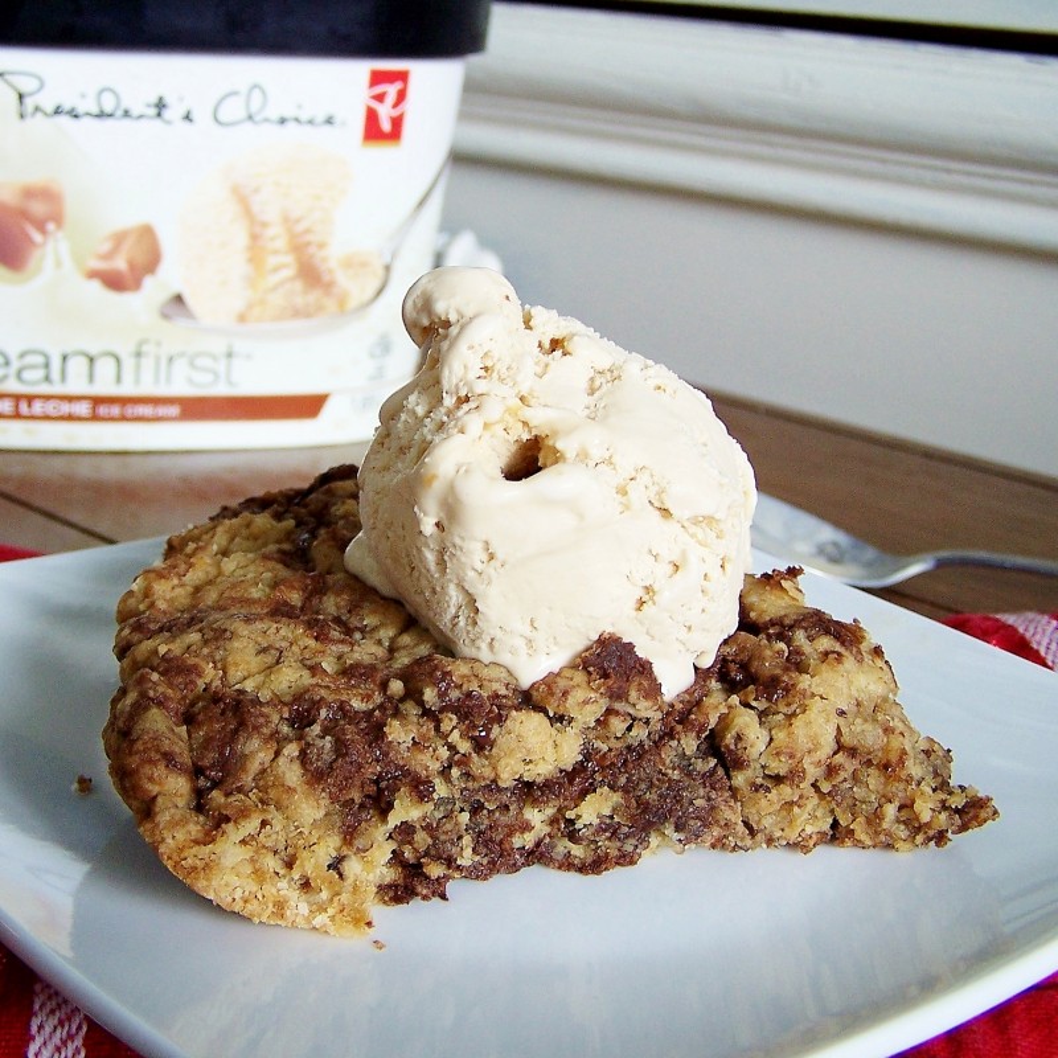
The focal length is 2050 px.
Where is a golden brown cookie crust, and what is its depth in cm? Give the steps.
Position in the image: (460, 751)
Edges: (117, 705), (989, 804)
Span in the image = sqrt((989 - 117)**2 + (804 - 705)**2) = 878 px
Real span ~ 12.0 cm
Depth = focal length * real span / span in the image = 2050 * 12.0 / 878 = 28.0 cm
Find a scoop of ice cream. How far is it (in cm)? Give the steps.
Position in the image: (552, 489)
Edges: (405, 323), (722, 636)
Span in the image = sqrt((722 - 405)**2 + (636 - 323)**2) = 445 px
Real span ~ 6.2 cm
Depth = focal length * real span / span in the image = 2050 * 6.2 / 445 = 28.6 cm
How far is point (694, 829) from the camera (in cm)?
28.7
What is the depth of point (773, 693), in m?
0.29
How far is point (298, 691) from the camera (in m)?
0.27
